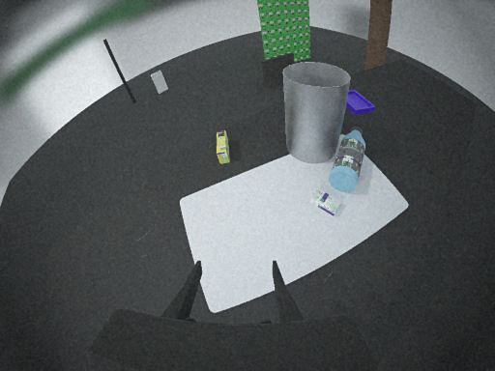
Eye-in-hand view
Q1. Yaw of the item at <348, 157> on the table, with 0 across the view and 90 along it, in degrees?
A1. 59

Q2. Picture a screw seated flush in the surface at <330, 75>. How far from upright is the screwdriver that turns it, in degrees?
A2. 90

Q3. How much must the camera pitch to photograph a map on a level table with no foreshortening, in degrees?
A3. 37

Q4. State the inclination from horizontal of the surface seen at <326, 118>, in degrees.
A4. 90

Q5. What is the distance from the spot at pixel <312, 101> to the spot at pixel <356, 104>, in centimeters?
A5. 33.5

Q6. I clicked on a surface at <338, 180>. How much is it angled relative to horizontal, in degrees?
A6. 90

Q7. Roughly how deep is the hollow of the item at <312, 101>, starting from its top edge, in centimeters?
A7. 17.3

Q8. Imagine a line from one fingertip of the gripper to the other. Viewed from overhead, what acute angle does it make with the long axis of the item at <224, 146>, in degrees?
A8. 85

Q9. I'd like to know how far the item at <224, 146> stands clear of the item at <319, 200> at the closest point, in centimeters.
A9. 19.7

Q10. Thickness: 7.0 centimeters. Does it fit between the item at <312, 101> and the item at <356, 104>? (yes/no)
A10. yes

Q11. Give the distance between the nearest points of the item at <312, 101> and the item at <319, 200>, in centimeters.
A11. 7.2

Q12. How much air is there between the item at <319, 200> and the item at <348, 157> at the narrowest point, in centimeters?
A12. 2.4

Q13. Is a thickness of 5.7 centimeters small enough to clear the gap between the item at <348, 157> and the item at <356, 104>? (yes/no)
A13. yes

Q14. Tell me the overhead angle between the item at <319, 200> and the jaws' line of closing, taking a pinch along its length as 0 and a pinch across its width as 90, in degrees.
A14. 42

